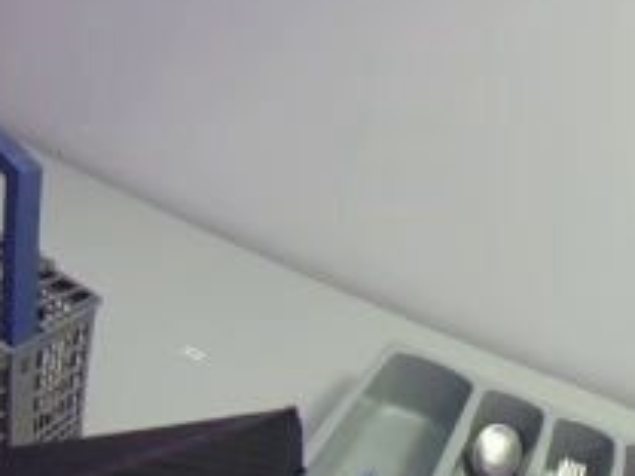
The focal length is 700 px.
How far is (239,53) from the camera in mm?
837

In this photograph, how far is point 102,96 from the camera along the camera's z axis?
36.41 inches

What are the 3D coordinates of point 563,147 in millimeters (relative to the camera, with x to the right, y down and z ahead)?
(266, -100, 721)

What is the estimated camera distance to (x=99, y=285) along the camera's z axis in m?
0.667

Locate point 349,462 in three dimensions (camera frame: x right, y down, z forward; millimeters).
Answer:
(19, 170, 512)

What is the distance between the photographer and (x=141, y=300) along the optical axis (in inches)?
26.31

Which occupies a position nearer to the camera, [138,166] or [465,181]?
[465,181]

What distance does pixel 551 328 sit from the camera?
2.517 feet

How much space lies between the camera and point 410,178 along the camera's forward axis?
31.14 inches

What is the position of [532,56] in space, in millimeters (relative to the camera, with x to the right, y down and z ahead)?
(227, -201, 713)

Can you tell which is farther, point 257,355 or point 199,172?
point 199,172

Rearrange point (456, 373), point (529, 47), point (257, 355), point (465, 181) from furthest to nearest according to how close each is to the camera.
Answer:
1. point (465, 181)
2. point (529, 47)
3. point (257, 355)
4. point (456, 373)

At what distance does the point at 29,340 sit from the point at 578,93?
602 millimetres

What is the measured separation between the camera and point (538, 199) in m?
0.743

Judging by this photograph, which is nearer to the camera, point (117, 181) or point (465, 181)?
point (465, 181)

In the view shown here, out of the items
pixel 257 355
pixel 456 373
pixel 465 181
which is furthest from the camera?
pixel 465 181

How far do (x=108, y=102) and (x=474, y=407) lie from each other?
65.6cm

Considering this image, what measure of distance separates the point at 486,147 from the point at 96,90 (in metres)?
0.544

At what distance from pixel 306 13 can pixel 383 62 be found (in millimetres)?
113

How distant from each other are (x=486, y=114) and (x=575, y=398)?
13.15 inches

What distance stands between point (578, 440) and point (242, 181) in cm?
51.4

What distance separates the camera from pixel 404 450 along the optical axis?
548mm

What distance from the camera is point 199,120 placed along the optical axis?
2.871 feet
